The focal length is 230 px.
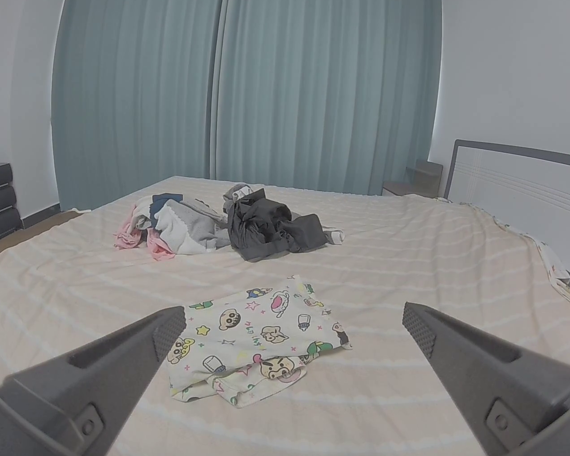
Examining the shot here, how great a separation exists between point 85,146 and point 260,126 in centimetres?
154.2

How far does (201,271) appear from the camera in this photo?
1.946ft

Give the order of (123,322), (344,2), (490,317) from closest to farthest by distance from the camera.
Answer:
(123,322), (490,317), (344,2)

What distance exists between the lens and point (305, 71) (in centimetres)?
140.2

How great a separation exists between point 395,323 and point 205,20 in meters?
1.986

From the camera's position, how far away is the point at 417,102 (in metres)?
1.524

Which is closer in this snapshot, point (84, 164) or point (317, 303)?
point (317, 303)

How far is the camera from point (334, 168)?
5.637 feet

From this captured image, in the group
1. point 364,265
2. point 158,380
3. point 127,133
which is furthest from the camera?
point 127,133

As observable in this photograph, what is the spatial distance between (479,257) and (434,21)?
1936 millimetres

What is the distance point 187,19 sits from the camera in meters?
1.187

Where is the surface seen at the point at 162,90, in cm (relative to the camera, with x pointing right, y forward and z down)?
(-91.5, 140.4, -98.1)

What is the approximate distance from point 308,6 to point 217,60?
2.565 ft

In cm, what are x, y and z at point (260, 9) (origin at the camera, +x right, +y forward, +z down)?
(-19.1, 120.0, -152.9)

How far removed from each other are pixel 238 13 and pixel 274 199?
1.378 m

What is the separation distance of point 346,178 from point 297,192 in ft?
1.765

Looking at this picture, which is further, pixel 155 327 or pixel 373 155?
pixel 373 155

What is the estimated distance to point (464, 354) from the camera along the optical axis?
57 millimetres

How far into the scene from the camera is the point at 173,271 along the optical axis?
0.573m

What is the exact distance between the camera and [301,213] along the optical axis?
1.064 m

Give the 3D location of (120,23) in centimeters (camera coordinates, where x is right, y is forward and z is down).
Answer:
(-133.4, 115.3, -154.0)

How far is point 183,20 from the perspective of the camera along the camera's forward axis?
3.908 ft

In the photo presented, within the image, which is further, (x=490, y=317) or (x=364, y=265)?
(x=364, y=265)
